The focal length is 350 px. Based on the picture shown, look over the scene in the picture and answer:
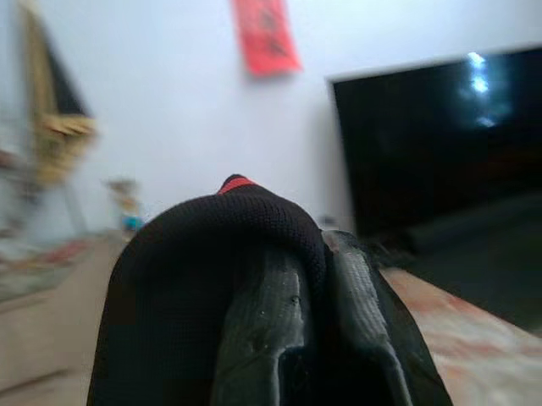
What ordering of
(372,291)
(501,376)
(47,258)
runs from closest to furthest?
(372,291)
(501,376)
(47,258)

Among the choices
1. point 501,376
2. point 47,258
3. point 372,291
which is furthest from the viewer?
point 47,258

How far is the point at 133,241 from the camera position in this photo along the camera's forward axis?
0.278ft

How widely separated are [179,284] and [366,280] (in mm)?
45

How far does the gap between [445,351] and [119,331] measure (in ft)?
1.586

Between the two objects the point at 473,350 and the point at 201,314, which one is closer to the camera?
the point at 201,314

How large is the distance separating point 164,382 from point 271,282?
4.2cm

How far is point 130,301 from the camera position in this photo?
0.085 metres

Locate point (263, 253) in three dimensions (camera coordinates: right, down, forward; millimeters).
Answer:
(-2, 11, 73)

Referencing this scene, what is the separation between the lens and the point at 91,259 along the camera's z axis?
0.844 metres

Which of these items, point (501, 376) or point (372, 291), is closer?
point (372, 291)

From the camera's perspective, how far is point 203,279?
83 millimetres

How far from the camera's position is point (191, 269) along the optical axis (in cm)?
8.3

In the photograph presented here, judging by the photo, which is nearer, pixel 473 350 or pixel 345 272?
pixel 345 272

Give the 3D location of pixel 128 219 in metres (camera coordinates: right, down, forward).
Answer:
(-0.479, 0.056, 1.123)

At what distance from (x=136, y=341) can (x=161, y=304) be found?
0.037 feet

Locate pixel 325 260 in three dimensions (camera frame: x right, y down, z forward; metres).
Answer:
(0.011, 0.013, 0.076)

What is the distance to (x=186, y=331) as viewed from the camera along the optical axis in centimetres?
8.3

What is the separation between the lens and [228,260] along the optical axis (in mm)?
81

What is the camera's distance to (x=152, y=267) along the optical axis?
0.083m

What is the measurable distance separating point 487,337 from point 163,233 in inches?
20.88

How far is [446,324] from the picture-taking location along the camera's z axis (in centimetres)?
51.4

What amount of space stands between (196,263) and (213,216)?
1.4 cm
